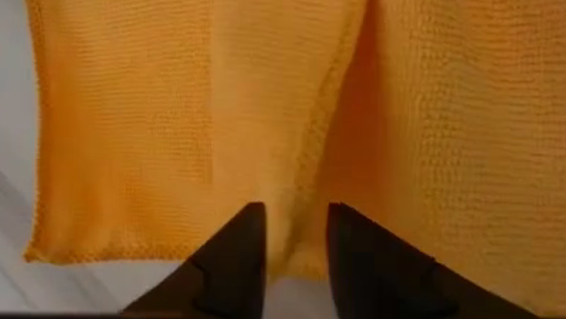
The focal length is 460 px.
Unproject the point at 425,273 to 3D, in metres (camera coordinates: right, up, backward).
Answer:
(0.021, -0.017, -0.071)

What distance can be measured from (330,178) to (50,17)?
0.123 meters

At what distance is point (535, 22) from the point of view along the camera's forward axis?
110mm

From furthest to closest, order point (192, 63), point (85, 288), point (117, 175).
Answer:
point (85, 288) > point (117, 175) > point (192, 63)

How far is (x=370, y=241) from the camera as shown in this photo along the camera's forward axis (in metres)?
0.083

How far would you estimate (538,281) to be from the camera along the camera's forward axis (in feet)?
0.395

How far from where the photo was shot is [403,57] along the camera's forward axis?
0.113 metres

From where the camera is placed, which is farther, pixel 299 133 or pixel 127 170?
pixel 127 170

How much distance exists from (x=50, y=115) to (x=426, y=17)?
0.143 metres

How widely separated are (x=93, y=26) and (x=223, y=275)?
131 millimetres

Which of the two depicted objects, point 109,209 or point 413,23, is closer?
point 413,23

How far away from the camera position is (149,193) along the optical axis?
0.170 metres

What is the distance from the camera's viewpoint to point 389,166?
123 millimetres

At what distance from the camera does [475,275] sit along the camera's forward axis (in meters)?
0.123

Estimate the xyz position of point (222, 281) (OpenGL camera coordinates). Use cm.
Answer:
(-0.9, -1.7, -6.7)

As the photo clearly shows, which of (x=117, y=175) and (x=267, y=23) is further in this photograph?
(x=117, y=175)

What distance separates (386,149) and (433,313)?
0.067 meters

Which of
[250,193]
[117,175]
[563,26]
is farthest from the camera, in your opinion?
[117,175]

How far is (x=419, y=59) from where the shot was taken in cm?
11.2

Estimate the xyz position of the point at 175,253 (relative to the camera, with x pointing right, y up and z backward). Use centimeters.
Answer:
(-4.0, -3.5, -17.0)

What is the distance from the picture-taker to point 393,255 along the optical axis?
0.254ft

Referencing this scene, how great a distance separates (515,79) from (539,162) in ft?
0.069

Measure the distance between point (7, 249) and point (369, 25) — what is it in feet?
0.683
